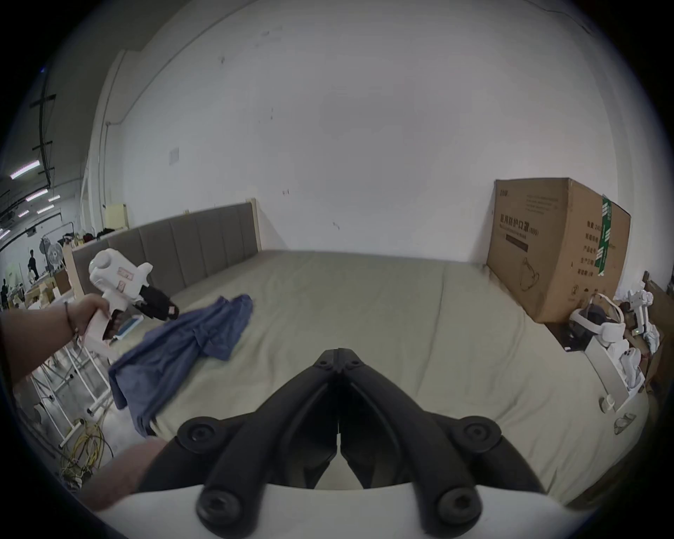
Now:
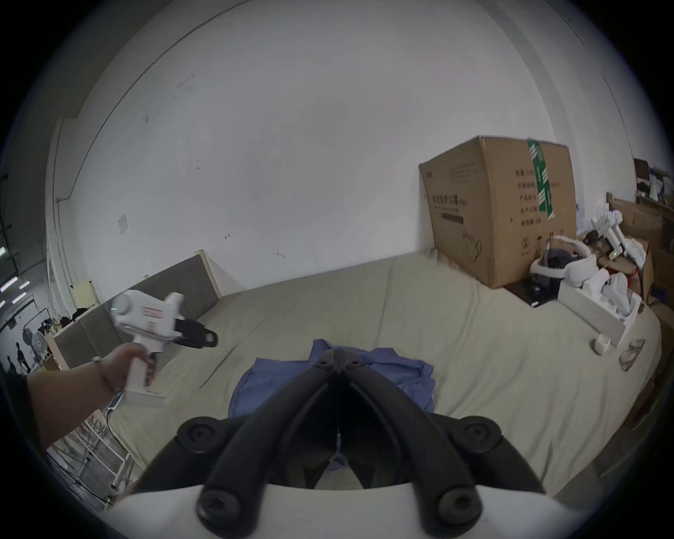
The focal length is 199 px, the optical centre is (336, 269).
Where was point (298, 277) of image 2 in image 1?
[347, 252]
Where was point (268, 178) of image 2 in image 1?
[344, 146]
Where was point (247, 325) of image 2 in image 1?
[291, 286]
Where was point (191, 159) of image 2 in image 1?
[264, 106]
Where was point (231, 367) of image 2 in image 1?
[270, 327]
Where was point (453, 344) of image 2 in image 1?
[500, 362]
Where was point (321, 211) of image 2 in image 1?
[390, 194]
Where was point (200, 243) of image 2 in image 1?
[254, 192]
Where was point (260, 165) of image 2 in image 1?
[339, 131]
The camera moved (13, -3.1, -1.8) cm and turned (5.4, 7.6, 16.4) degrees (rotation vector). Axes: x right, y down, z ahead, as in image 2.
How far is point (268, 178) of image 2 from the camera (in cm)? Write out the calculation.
In image 1: (344, 146)
Lens distortion: too large to triangulate
Estimated depth ≈ 105.8 cm
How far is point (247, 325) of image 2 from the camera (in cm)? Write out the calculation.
In image 1: (291, 286)
Lens distortion: too large to triangulate
Estimated depth ≈ 77.5 cm
